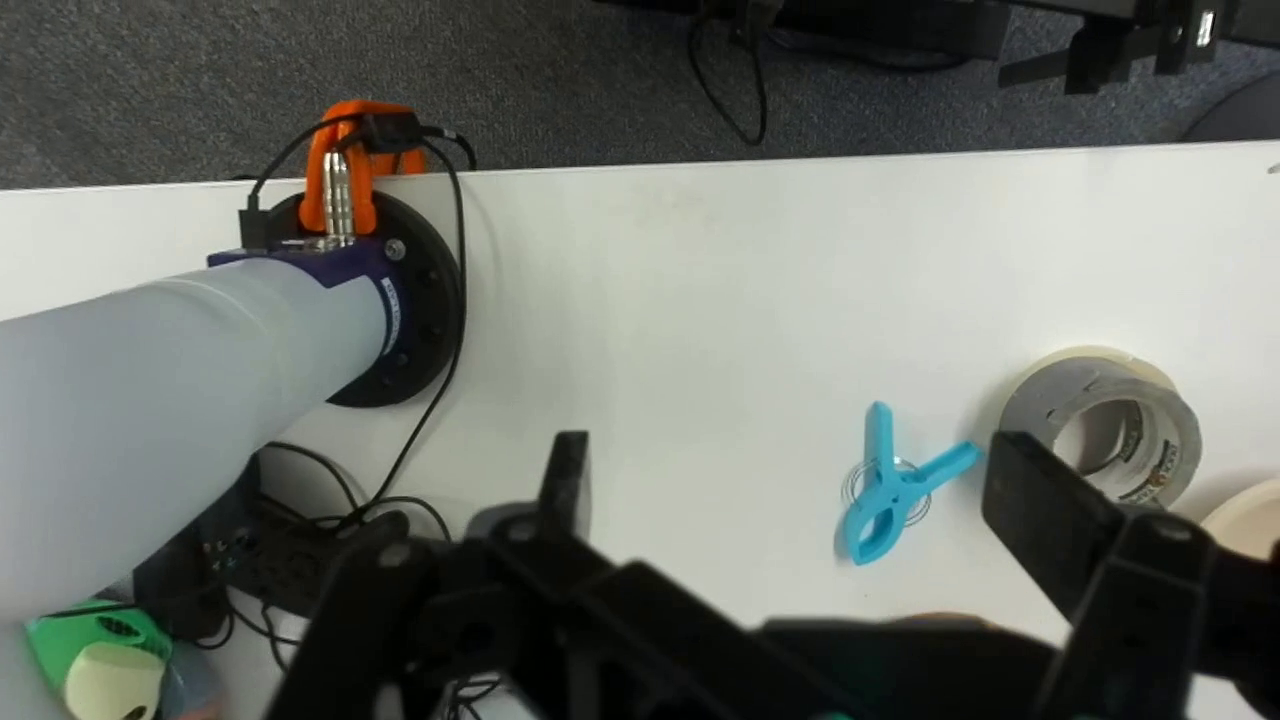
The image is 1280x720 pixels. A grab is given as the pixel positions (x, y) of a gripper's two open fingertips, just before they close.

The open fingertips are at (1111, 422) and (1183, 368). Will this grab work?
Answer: Yes

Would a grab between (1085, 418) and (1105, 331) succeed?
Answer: Yes

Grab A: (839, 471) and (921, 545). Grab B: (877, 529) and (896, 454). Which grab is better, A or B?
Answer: A

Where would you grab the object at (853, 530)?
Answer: [[852, 472], [920, 513]]

